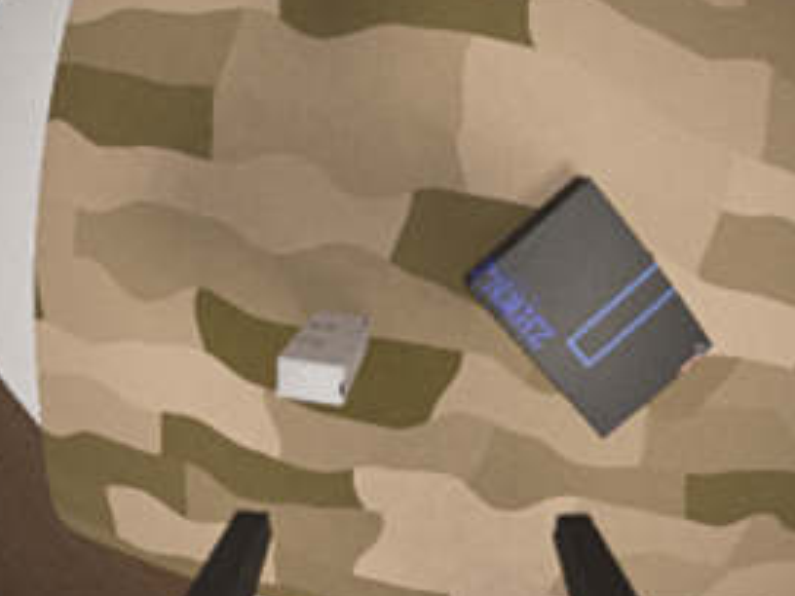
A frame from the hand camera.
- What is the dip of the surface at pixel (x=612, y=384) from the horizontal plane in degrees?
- 0°
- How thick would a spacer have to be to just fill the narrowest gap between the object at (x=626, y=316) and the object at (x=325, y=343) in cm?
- 3.7 centimeters
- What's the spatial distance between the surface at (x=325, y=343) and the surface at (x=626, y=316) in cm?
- 9.9 centimeters
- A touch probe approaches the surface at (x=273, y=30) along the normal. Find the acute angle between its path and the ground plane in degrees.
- 90°
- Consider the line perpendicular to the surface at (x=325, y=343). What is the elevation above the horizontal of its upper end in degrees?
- 0°
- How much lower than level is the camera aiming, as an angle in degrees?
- 75°
